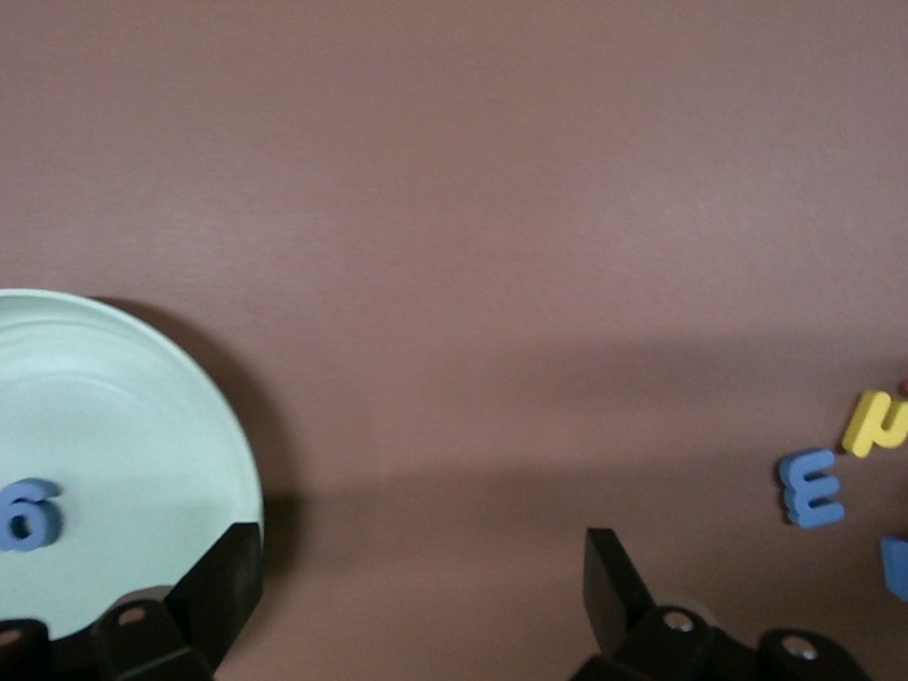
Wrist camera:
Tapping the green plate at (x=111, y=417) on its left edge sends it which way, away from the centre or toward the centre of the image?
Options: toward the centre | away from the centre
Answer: toward the centre
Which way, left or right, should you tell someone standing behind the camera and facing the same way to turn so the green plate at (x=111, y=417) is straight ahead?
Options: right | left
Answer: left
